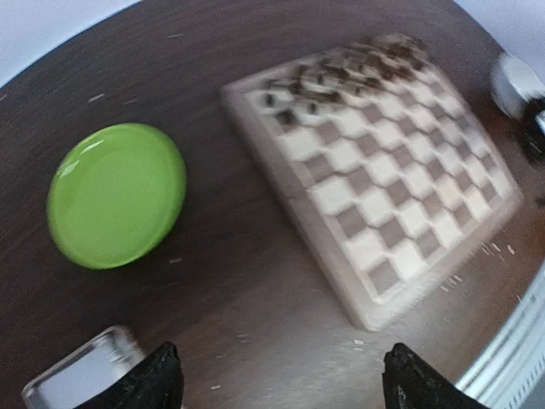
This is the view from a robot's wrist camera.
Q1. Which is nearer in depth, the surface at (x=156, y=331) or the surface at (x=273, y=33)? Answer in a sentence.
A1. The surface at (x=156, y=331) is the nearer one.

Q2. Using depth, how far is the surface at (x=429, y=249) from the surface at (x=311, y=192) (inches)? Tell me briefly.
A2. Approximately 5.2 in.

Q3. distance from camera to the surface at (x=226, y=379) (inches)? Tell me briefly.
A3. Approximately 9.1 in.

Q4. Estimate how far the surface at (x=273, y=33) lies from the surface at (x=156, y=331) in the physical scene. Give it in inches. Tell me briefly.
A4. roughly 15.3 in

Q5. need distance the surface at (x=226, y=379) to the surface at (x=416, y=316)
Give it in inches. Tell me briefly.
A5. Best guess: 7.8 in.

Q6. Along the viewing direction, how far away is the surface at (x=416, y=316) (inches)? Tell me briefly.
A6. Depth: 10.3 in.

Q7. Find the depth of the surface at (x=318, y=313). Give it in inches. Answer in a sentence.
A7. I'd estimate 10.1 in.

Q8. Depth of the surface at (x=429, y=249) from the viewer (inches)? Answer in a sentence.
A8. I'd say 10.1 in.

